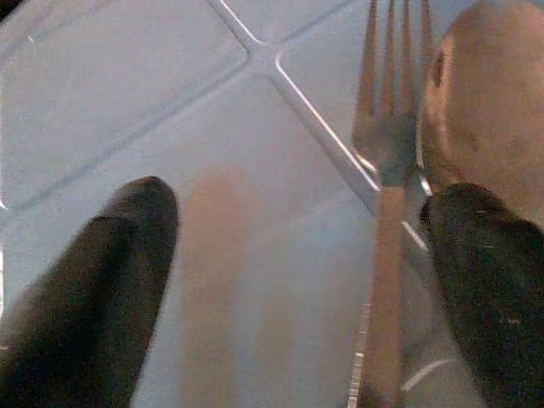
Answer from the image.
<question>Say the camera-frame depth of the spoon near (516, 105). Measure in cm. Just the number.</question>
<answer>10.7</answer>
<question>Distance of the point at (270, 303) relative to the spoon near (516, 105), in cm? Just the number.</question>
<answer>7.7</answer>
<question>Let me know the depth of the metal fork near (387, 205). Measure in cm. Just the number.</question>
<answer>10.8</answer>
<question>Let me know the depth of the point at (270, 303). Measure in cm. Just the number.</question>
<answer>10.2</answer>
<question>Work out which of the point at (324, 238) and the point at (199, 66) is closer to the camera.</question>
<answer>point at (324, 238)</answer>
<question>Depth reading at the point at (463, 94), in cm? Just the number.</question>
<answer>11.1</answer>
